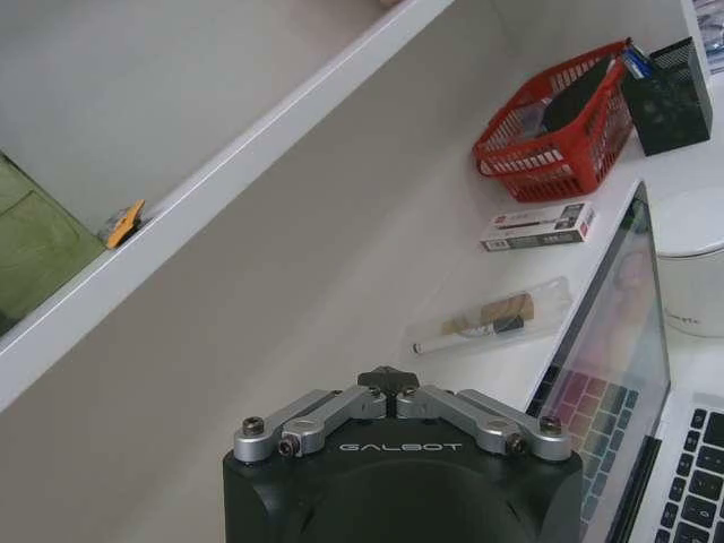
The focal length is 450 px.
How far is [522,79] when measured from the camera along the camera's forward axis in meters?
0.767

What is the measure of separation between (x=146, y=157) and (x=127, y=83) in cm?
7.0

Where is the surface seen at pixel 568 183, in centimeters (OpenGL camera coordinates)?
(29.3, 13.4, -63.3)

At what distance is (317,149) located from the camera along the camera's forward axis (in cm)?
53.6

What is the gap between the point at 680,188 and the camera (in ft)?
1.748

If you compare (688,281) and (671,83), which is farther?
(671,83)

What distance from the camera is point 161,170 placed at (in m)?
0.437

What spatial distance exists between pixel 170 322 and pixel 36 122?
8.27 inches

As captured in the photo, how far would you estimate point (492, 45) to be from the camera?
0.718 m

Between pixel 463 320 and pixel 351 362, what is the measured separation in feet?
0.499

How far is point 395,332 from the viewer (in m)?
0.613

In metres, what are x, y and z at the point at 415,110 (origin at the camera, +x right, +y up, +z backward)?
(0.074, 0.236, -0.626)

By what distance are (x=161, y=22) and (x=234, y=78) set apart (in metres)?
0.083

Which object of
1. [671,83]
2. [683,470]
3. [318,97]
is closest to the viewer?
[318,97]

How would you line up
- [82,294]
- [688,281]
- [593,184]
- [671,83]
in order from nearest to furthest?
[82,294]
[688,281]
[671,83]
[593,184]

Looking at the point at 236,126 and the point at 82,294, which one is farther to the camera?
the point at 236,126

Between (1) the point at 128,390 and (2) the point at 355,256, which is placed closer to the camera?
(1) the point at 128,390

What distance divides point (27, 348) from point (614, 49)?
806 millimetres

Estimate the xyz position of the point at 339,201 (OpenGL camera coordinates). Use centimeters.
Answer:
(-2.9, 9.5, -55.8)

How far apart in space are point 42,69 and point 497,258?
0.561 meters

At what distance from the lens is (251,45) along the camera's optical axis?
1.591ft

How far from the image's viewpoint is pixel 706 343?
0.366m

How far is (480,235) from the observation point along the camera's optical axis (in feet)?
2.319
